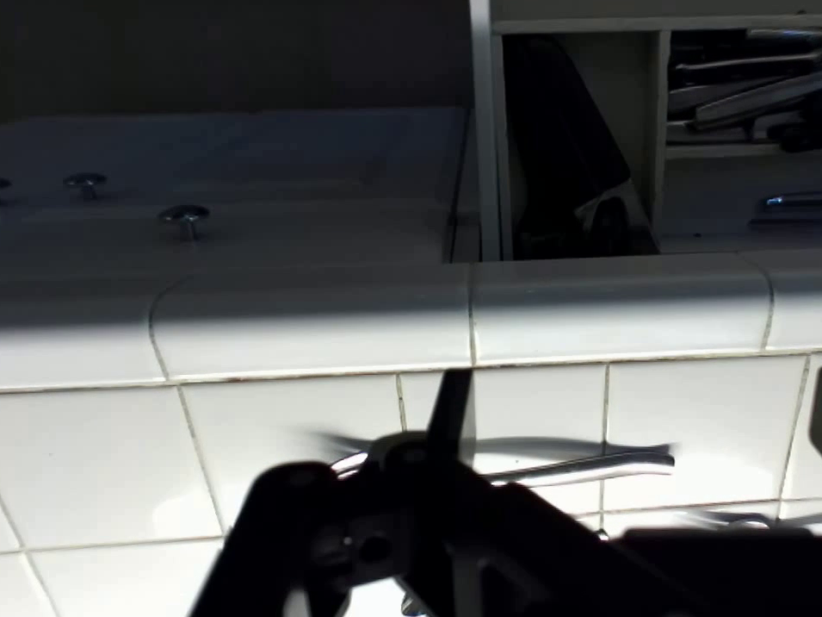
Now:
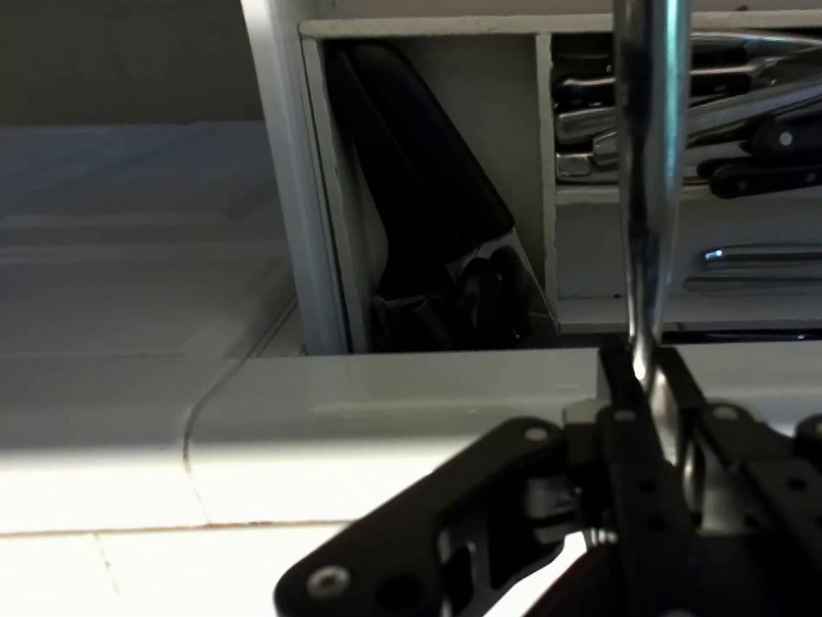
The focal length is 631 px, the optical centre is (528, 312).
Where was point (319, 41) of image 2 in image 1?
[503, 36]
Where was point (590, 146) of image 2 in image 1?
[693, 114]
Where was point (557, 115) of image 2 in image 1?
[669, 91]
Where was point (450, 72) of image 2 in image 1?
[590, 60]
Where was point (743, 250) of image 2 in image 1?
[796, 197]
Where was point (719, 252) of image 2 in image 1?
[778, 198]
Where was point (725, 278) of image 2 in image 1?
[780, 220]
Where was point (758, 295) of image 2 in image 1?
[805, 232]
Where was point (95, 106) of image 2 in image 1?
[165, 97]
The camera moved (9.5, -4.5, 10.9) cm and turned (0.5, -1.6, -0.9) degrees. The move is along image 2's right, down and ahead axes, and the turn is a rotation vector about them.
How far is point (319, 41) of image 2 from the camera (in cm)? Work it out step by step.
Match in image 1: (503, 36)
Lens distortion: small
Corrected for the turn = (503, 36) rotated by (-0.5, 1.6, 0.9) degrees = (525, 42)
Parallax in x = 525 - 319 = 206 px
Pixels from centre = 525 - 528 = -3 px
Depth = (focal length · move right - pixels from centre · move ahead) / parallax = (631 · 9.5 - (-3) · 10.9) / 206 = (5994.5 - (-32.7)) / 206 = 6027.2 / 206 = 29.3 cm
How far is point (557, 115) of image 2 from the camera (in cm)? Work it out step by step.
Match in image 1: (669, 91)
Lens distortion: small
Corrected for the turn = (669, 91) rotated by (-0.5, 1.6, 0.9) degrees = (691, 98)
Parallax in x = 691 - 557 = 134 px
Pixels from centre = 691 - 528 = 163 px
Depth = (focal length · move right - pixels from centre · move ahead) / parallax = (631 · 9.5 - 163 · 10.9) / 134 = (5994.5 - 1776.7) / 134 = 4217.8 / 134 = 31.5 cm
